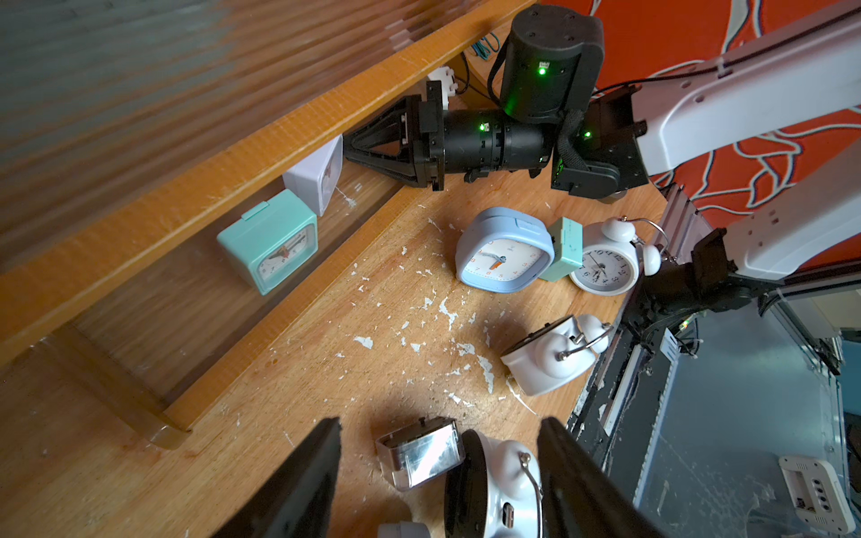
| left-right and up-down from the tool axis to the teal cube clock at x=272, y=242 | Left: 11 centimeters; up: 0 centimeters. |
| viewer distance to the teal cube clock at x=272, y=242 | 21 centimeters. |
| forward gap from the jaw tips along the gripper's pointing direction to the dark cube clock at x=419, y=452 | 8 centimeters. |
| planar fingertip move to the dark cube clock at x=419, y=452 | Left: 1 centimeter; down: 13 centimeters. |
